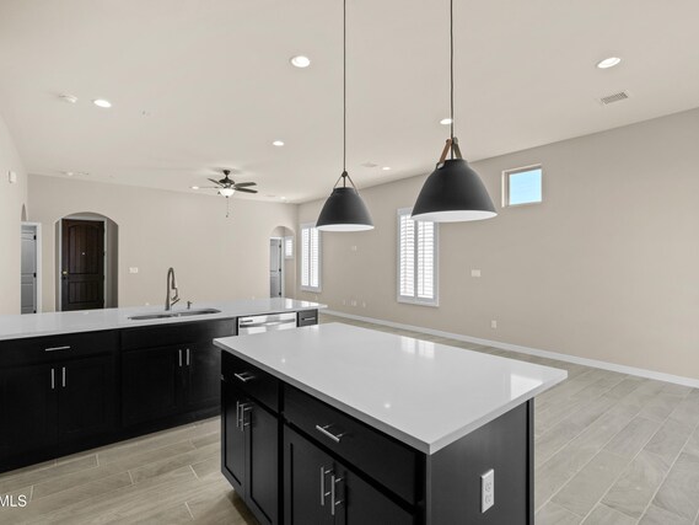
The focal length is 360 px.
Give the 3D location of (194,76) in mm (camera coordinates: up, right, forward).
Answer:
(1710, -1434, 3238)

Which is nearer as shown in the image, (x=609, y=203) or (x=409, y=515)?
(x=409, y=515)

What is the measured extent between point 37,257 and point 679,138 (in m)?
10.0

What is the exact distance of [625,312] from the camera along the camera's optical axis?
14.9ft

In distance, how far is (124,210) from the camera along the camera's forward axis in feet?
24.8

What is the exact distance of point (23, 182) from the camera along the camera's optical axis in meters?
5.95

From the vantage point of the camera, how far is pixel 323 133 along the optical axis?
4704 millimetres

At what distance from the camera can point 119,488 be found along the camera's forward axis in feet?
7.04

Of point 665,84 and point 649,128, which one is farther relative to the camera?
point 649,128

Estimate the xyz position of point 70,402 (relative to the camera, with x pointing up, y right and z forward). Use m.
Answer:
(-0.99, -1.96, 2.43)

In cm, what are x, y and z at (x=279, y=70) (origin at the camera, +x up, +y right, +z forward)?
(170, -63, 315)

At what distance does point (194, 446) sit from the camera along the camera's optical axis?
266 cm

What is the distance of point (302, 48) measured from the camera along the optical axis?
283cm

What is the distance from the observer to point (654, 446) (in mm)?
2795

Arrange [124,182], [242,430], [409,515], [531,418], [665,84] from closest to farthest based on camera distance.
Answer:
[409,515] < [531,418] < [242,430] < [665,84] < [124,182]

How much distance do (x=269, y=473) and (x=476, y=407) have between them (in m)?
1.05

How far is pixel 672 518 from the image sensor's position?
6.68 feet

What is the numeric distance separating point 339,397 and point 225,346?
0.98m

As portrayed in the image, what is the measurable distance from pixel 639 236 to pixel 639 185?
2.02 ft

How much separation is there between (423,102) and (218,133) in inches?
105

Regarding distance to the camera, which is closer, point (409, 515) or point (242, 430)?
point (409, 515)

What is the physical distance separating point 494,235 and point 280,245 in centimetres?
720

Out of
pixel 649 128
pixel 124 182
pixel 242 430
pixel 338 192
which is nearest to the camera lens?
pixel 242 430
